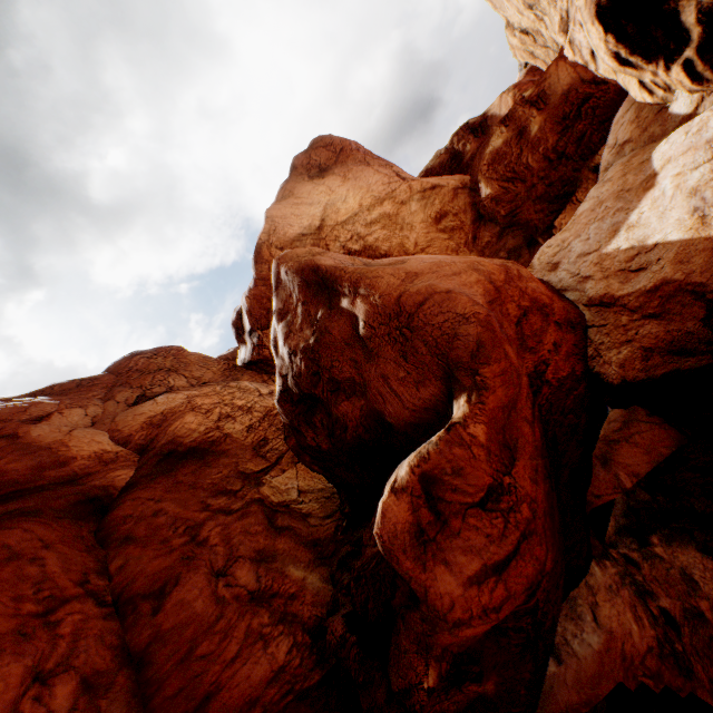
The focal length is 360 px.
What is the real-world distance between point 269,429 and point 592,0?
19.4 metres

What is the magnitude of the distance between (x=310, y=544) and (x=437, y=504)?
897 cm

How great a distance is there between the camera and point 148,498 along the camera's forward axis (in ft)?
44.2

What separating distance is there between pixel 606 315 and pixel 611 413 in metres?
3.81

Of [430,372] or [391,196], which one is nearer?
[430,372]

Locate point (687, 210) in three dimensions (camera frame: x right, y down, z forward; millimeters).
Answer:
(8469, -3743, 9109)

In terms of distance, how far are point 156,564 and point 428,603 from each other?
9633mm

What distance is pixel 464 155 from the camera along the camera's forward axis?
3756 centimetres

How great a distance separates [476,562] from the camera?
22.3ft

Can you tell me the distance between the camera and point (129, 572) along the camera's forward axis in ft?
38.4

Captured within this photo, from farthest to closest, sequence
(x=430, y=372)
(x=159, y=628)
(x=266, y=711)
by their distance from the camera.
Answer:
(x=159, y=628) → (x=266, y=711) → (x=430, y=372)

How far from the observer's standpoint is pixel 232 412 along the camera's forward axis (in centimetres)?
1812

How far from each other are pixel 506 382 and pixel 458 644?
5343mm

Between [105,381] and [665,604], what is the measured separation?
98.3 feet

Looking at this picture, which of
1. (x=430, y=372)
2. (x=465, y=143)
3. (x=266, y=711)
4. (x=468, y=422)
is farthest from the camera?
(x=465, y=143)

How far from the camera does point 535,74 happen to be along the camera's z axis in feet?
113

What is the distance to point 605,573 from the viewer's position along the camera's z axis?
11.1 metres

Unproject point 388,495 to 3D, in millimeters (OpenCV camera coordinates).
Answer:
(621, 2714, 6977)

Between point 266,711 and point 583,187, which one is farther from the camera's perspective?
point 583,187

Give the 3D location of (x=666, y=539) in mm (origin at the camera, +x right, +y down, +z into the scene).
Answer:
(9961, 5884, 11445)

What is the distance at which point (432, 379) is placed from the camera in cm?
776

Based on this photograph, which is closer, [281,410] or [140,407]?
[281,410]

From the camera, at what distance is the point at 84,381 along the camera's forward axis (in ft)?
79.5
